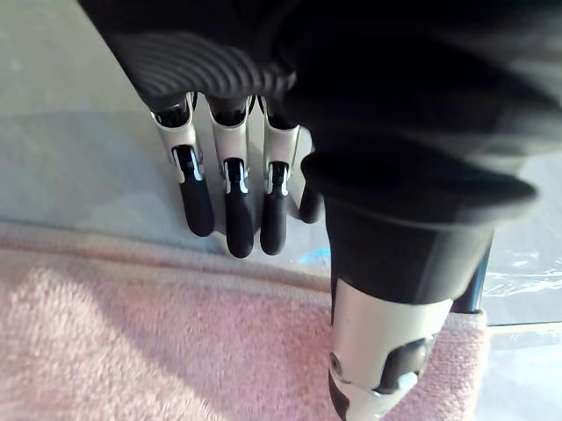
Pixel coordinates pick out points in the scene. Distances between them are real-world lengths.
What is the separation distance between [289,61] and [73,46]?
0.133 meters

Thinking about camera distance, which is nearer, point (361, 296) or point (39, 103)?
point (361, 296)

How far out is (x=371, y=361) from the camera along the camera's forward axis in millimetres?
83

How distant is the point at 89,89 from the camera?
5.03 inches

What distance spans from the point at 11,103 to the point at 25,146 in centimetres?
2.1

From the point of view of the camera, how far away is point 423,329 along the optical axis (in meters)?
0.073

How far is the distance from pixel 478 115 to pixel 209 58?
0.189ft

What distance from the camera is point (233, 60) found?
0.062 meters

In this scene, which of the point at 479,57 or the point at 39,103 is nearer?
the point at 479,57

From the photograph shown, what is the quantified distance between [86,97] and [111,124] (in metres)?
0.016

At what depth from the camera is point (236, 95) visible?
0.250 ft

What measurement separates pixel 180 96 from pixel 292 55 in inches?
1.98

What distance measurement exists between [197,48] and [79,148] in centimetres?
10.3

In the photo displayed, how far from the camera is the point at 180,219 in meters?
0.134

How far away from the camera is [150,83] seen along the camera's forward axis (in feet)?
0.255

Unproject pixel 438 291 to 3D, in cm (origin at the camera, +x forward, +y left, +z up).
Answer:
(6.7, -3.8, -1.9)

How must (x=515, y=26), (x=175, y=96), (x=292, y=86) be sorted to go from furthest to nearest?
(x=175, y=96)
(x=292, y=86)
(x=515, y=26)

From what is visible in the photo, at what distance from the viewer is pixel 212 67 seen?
66 mm

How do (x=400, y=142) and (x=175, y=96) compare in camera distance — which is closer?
(x=400, y=142)

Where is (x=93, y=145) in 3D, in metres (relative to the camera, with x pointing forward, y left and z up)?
(0.128, 0.095, 0.035)

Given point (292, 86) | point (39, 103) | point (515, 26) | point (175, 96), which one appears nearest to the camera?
point (515, 26)

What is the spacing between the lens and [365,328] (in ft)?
0.257

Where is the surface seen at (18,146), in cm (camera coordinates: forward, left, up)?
(12.1, 12.5, 3.3)
